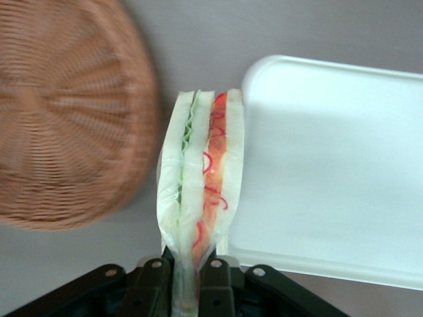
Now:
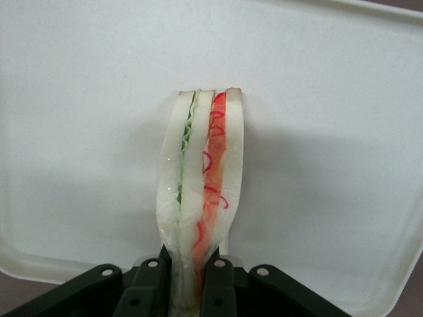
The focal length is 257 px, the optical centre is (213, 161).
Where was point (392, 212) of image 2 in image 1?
out of view
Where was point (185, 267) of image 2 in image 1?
moved
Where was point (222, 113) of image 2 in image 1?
moved
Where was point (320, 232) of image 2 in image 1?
out of view
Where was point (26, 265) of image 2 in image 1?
[240, 256]
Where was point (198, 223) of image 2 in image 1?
moved
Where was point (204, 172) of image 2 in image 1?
moved
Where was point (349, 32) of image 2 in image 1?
out of view
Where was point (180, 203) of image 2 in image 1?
moved
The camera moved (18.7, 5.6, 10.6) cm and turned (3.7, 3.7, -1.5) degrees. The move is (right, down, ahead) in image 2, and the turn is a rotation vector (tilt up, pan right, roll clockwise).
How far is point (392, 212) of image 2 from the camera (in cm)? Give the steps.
Match in image 1: out of view, so can't triangulate
Depth ≈ 22.0 cm
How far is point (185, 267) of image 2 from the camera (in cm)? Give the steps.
Match in image 1: it moved, so can't triangulate
Depth ≈ 11.9 cm
